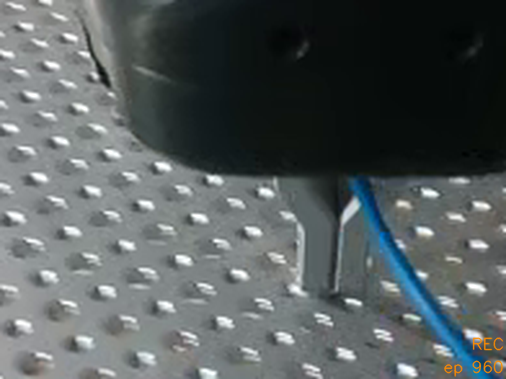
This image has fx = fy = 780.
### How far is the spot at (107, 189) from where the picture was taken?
Around 11.4 inches.

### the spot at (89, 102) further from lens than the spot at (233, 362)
Yes.

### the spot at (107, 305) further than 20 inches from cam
No.

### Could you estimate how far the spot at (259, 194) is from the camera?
Around 11.7 inches.

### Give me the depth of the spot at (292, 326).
Around 10.1 inches.

